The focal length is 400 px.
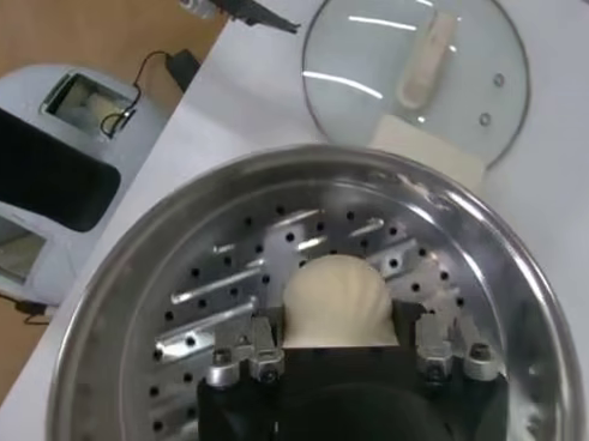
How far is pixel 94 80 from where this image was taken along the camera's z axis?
1.084m

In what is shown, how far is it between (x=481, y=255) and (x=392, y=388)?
178 mm

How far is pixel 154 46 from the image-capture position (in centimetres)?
137.2

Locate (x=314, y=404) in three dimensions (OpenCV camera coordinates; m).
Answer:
(0.007, 0.061, 0.129)

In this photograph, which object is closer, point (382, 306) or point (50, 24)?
point (382, 306)

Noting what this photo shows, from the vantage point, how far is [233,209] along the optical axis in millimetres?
299

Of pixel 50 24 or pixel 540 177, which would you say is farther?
pixel 50 24

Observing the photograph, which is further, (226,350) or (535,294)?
(535,294)

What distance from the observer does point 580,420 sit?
0.214 metres

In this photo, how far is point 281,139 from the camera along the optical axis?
1.524 ft

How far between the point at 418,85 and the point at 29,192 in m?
0.807

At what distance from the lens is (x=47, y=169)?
860 mm

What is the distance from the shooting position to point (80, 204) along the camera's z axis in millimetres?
938

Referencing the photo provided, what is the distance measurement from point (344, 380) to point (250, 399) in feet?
0.112

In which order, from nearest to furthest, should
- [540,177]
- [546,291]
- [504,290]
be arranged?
1. [546,291]
2. [504,290]
3. [540,177]

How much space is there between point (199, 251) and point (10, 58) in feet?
4.793

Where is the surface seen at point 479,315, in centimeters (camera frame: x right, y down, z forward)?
(14.2, 7.3, 29.1)

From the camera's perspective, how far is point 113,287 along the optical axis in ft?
0.788

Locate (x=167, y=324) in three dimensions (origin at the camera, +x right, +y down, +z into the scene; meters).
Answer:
(-0.092, 0.076, 0.295)

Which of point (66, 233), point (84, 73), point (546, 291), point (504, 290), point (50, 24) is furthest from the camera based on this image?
point (50, 24)

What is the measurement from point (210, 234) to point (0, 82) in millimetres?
1098

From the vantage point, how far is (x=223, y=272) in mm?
300
